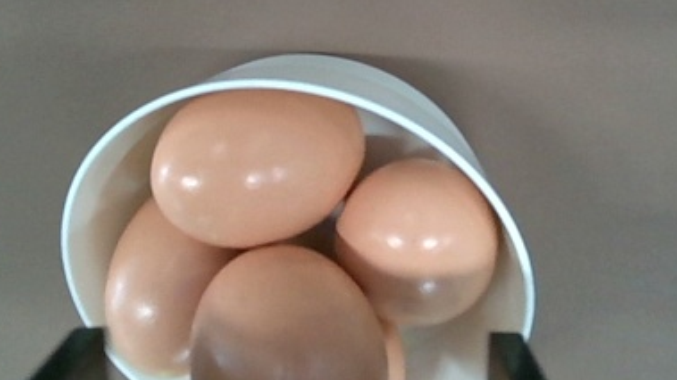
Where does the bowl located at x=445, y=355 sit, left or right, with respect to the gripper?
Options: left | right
right
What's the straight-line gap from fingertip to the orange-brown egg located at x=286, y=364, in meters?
0.020 meters
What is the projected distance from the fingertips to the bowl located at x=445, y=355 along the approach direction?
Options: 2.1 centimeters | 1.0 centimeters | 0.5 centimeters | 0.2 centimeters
2.1 centimeters
